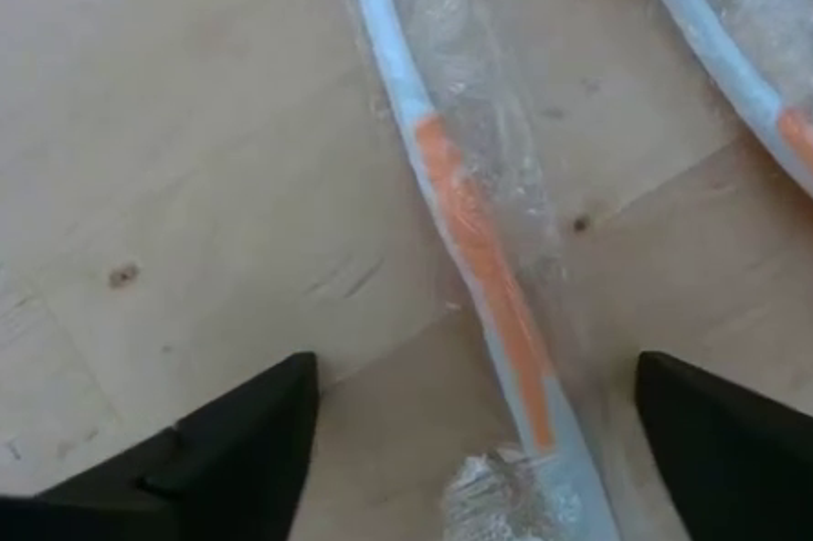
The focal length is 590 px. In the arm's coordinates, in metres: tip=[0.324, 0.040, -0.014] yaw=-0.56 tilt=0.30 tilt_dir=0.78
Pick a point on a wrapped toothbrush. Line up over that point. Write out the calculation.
Wrapped toothbrush: pixel (461, 234)
Where the gripper would land: (476, 372)
Offset right in the image: about -0.004 m
Offset up in the image: about 0.026 m
Image right, in the arm's axes = (cos(yaw), sin(yaw)) = (cos(-0.56), sin(-0.56)) = (0.847, -0.531)
Image up, in the arm's axes = (-sin(yaw), cos(yaw)) = (0.531, 0.847)
Move = offset right * image right + offset up * image up = -0.004 * (0.847, -0.531) + 0.026 * (0.531, 0.847) = (0.010, 0.024) m
Goal = tip + move = (0.324, 0.040) + (0.010, 0.024) = (0.334, 0.064) m
Length of the move = sqrt(0.010^2 + 0.024^2) = 0.026 m
Lined up before the move (within 0.02 m)? 0.026 >= 0.02, so no
